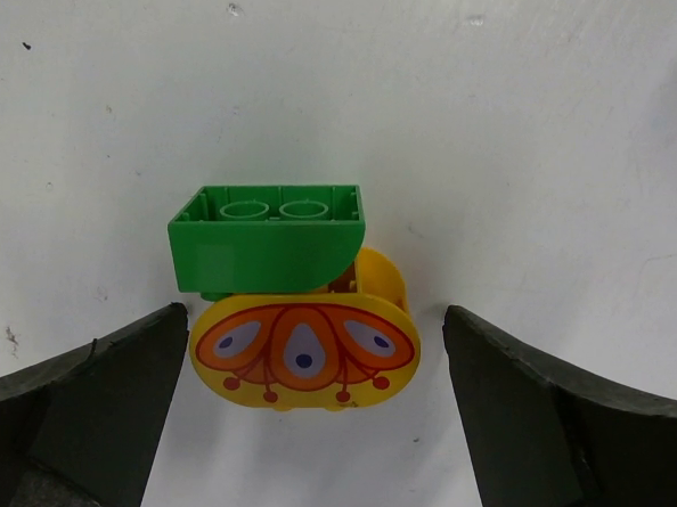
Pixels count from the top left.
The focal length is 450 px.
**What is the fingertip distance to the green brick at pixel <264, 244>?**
4.9 centimetres.

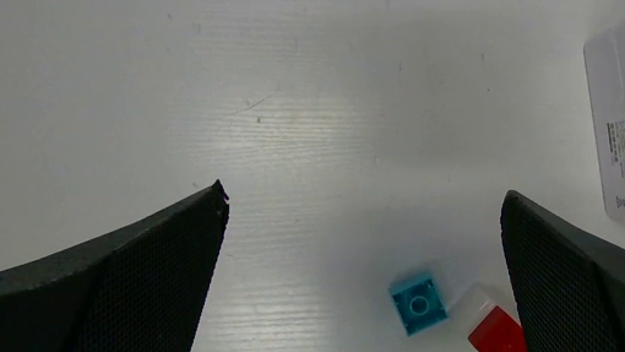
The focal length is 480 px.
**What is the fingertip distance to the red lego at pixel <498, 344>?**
22.8 centimetres.

